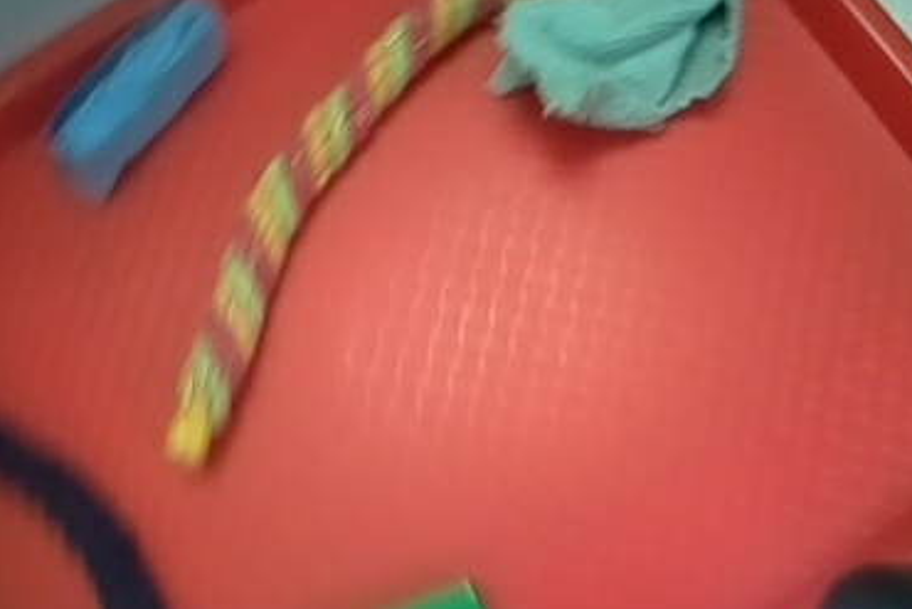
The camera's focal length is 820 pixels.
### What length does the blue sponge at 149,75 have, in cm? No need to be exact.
About 7 centimeters.

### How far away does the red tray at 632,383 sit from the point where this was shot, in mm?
About 259 millimeters.

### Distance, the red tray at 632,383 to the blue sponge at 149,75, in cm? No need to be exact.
About 19 centimeters.

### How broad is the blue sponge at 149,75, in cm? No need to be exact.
About 3 centimeters.

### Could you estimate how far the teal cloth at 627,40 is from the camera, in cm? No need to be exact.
About 25 centimeters.

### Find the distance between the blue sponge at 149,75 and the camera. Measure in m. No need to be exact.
About 0.26 meters.

